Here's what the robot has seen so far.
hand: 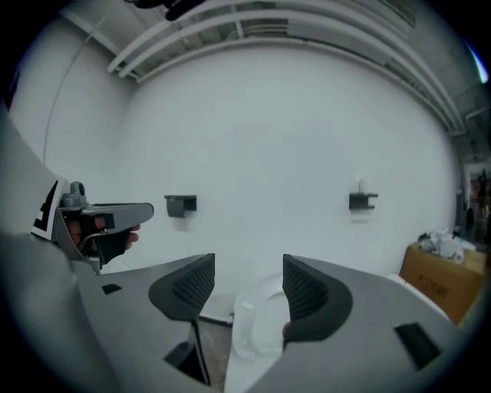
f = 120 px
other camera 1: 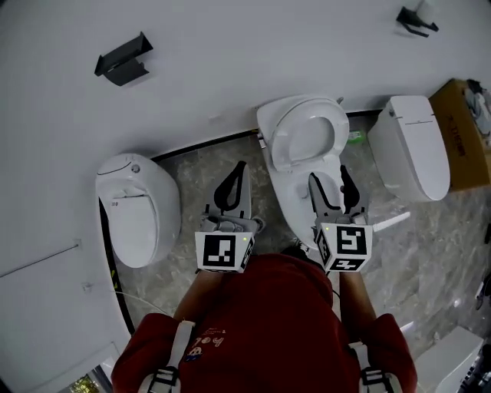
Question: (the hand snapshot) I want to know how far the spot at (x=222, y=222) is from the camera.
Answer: around 66.4 centimeters

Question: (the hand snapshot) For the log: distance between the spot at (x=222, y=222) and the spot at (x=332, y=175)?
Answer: around 72.2 centimeters

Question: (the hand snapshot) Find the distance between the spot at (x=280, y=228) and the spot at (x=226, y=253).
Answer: around 35.9 centimeters

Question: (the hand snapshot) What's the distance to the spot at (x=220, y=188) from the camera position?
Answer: around 67.0 centimeters

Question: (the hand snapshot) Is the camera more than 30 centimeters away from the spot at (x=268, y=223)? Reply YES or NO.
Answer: YES

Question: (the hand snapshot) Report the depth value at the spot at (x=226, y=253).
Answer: around 65.4 centimeters

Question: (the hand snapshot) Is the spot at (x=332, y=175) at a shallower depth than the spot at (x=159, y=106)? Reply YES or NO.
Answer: YES

